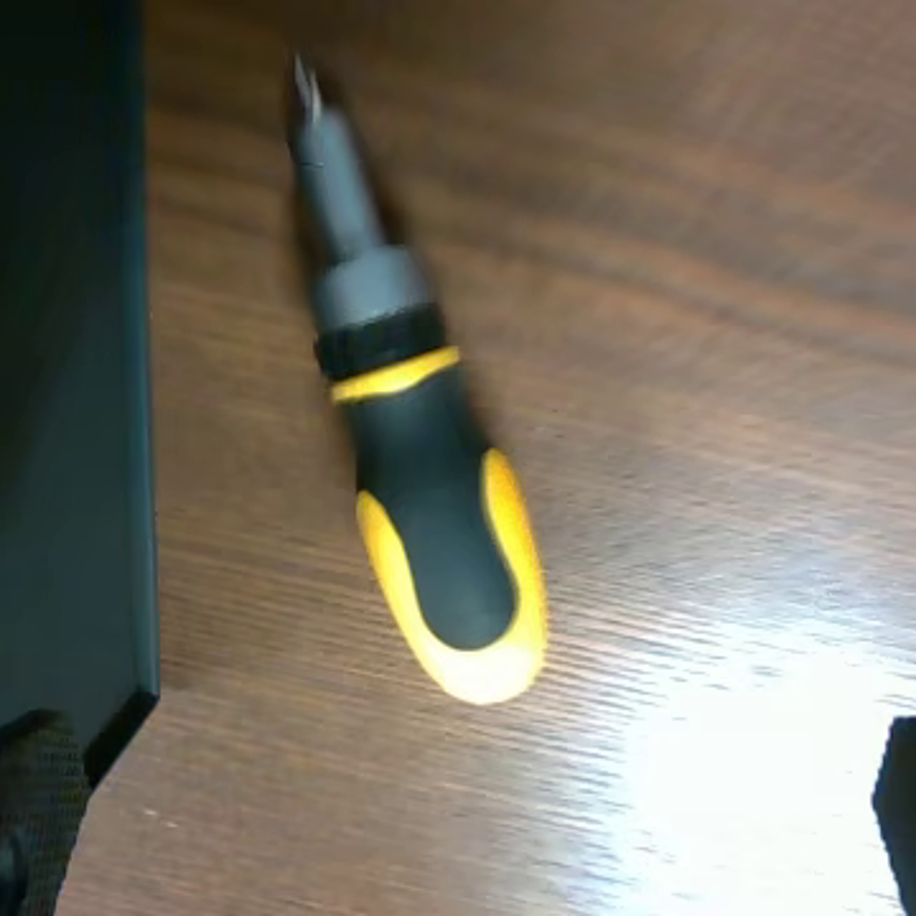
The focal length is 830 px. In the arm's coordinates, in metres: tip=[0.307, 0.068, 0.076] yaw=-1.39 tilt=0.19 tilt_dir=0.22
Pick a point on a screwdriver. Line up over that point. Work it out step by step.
Screwdriver: at (444, 520)
Where the gripper would land: (481, 577)
Offset right in the image ≈ -0.006 m
Offset up in the image ≈ 0.010 m
Image right, in the arm's axes = (cos(yaw), sin(yaw)) = (cos(-1.39), sin(-1.39)) = (0.180, -0.984)
Image up, in the arm's axes = (-sin(yaw), cos(yaw)) = (0.984, 0.180)
Move = offset right × image right + offset up × image up = -0.006 × (0.180, -0.984) + 0.010 × (0.984, 0.180) = (0.009, 0.008) m
Goal = tip + move = (0.307, 0.068) + (0.009, 0.008) = (0.316, 0.076) m
Length of the move = √(0.009² + 0.008²) = 0.012 m
Already lined up (within 0.02 m)? 0.012 < 0.02, so yes
